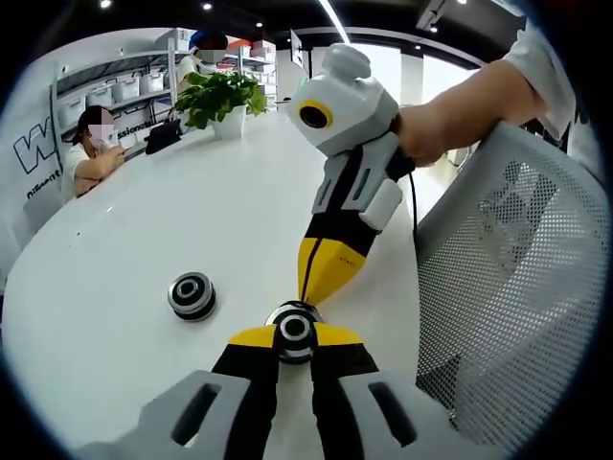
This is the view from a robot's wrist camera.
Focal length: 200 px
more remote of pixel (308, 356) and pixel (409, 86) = pixel (409, 86)
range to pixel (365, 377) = 56 millimeters
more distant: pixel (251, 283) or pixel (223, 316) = pixel (251, 283)
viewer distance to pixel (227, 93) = 555 millimeters
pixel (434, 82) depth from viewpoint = 3156 millimeters
